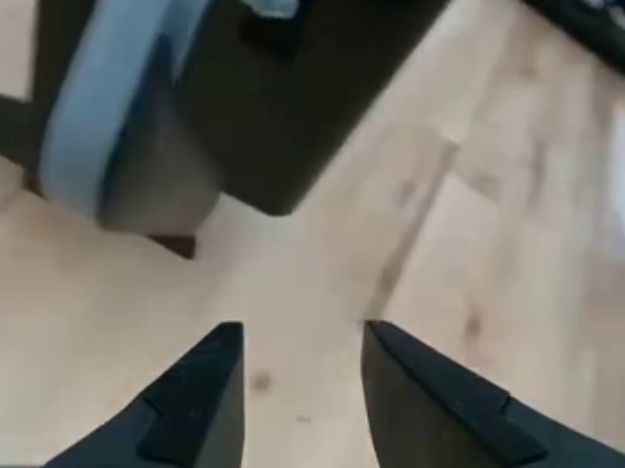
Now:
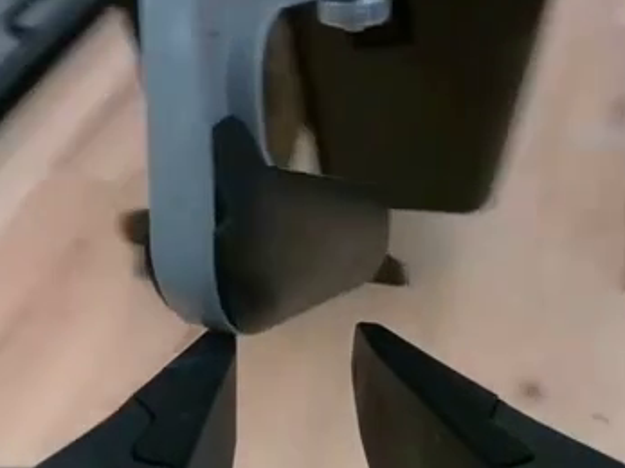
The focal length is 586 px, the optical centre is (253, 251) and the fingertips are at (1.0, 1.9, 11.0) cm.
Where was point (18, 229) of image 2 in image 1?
out of view
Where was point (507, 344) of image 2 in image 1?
[262, 338]
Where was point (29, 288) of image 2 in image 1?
out of view
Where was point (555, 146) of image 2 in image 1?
[350, 197]
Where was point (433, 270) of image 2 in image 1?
[223, 255]
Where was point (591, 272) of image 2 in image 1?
[340, 306]
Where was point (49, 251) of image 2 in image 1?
out of view
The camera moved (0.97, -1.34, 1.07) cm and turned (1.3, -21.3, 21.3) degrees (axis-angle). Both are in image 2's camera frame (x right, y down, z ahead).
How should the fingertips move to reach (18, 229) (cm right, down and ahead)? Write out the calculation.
Match in image 1: out of view, so can't triangulate
Depth by eye ≈ 31.0 cm
Right of the camera = (x − centre x) × depth / focal length = (18 − 253) × 31.0 / 586 = -12.4 cm
Down from the camera = (y − centre y) × depth / focal length = (229 − 251) × 31.0 / 586 = -1.2 cm
Offset = (right, down, depth) − fingertips = (-12.4, -1.2, 31.0) − (1.0, 1.9, 11.0) = (-13.4, -3.1, 20.0) cm
Between the fingers? no
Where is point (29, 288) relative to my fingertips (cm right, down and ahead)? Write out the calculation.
Match in image 1: out of view, so can't triangulate
Depth by eye ≈ 28.5 cm
Right of the camera = (x − centre x) × depth / focal length = (29 − 253) × 28.5 / 586 = -10.9 cm
Down from the camera = (y − centre y) × depth / focal length = (288 − 251) × 28.5 / 586 = 1.8 cm
Offset = (right, down, depth) − fingertips = (-10.9, 1.8, 28.5) − (1.0, 1.9, 11.0) = (-11.9, -0.1, 17.5) cm
Between the fingers? no
